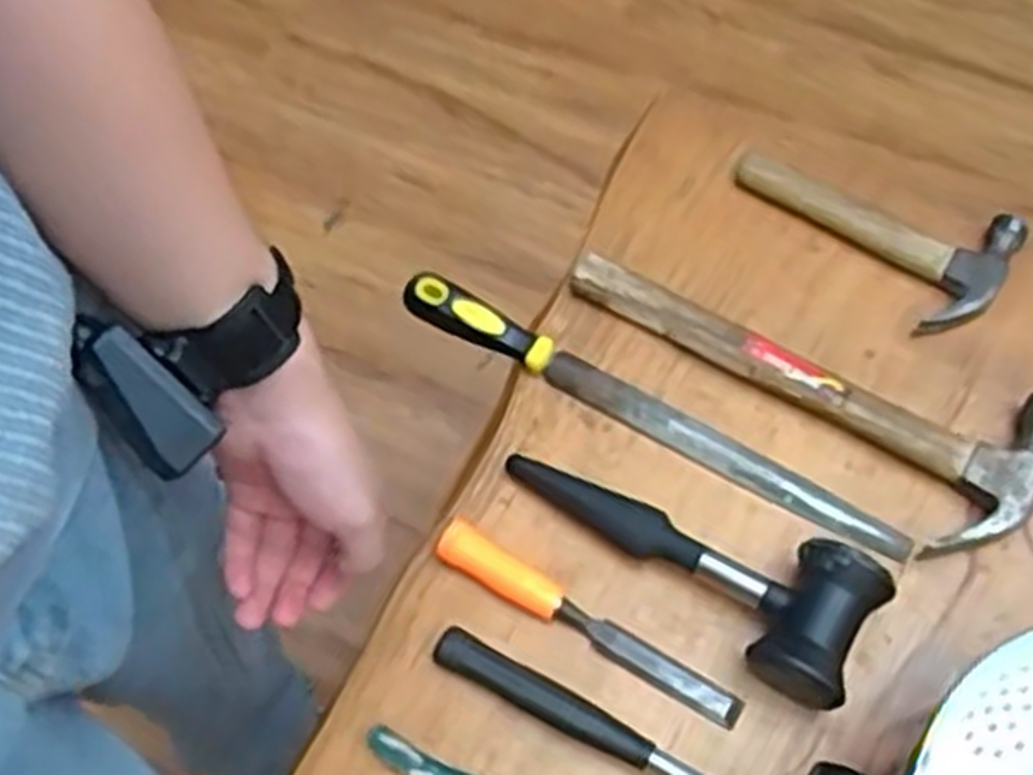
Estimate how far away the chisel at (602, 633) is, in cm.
69.0
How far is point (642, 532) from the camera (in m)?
0.663
